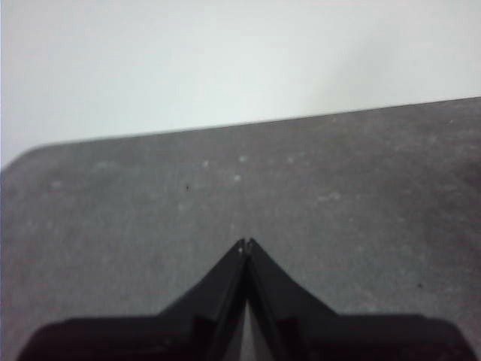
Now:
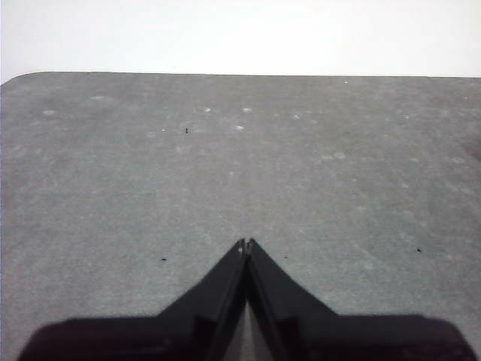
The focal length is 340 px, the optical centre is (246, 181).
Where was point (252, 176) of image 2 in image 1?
[253, 226]
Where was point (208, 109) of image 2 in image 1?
[206, 163]
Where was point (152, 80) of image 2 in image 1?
[151, 140]
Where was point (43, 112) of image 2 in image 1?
[52, 185]
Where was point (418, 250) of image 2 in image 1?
[419, 285]
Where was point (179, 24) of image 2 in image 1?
[172, 87]
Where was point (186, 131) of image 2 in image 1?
[187, 187]
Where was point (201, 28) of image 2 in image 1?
[193, 87]
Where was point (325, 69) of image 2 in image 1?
[314, 110]
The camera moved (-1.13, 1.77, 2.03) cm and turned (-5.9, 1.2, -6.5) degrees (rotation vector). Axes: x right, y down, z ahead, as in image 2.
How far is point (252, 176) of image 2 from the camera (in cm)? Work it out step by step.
Same point in image 1: (253, 226)
Lens distortion: small
Without the rotation = (253, 226) rotated by (5.9, -1.2, 6.5) degrees = (243, 191)
Disparity in y = 191 - 176 = 15 px
Pixels from centre = 191 - 181 = 10 px
Depth = (focal length * move down - pixels from centre * move ahead) / disparity = (340 * 1.77 - 10 * 2.03) / 15 = (601.8 - 20.3) / 15 = 581.5 / 15 = 38.8 cm
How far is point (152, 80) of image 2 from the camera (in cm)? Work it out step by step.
Same point in image 1: (151, 140)
Lens distortion: small
Without the rotation = (151, 140) rotated by (5.9, -1.2, 6.5) degrees = (149, 92)
Disparity in y = 92 - 80 = 12 px
Pixels from centre = 92 - 181 = -89 px
Depth = (focal length * move down - pixels from centre * move ahead) / disparity = (340 * 1.77 - (-89) * 2.03) / 12 = (601.8 - (-180.67)) / 12 = 782.47 / 12 = 65.2 cm
